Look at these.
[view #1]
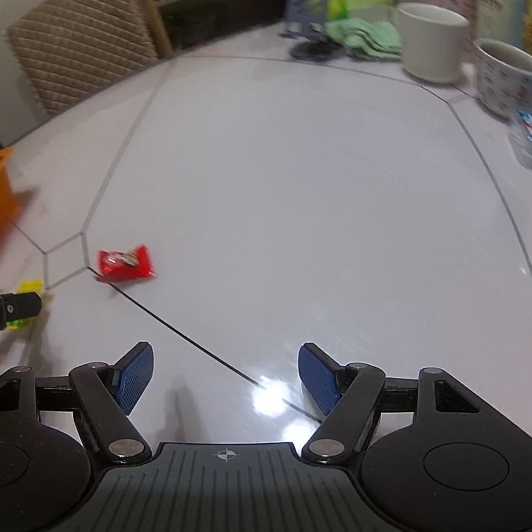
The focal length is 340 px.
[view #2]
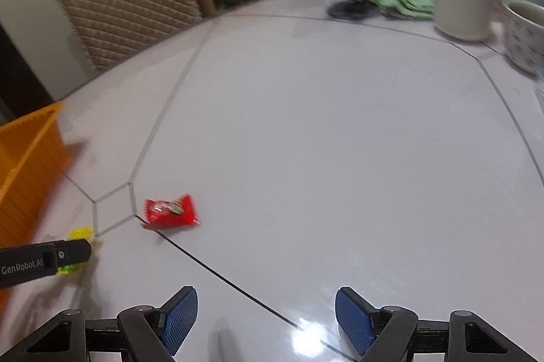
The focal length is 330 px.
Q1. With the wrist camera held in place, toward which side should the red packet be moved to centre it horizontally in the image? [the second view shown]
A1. right

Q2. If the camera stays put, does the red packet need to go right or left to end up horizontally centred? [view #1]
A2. right

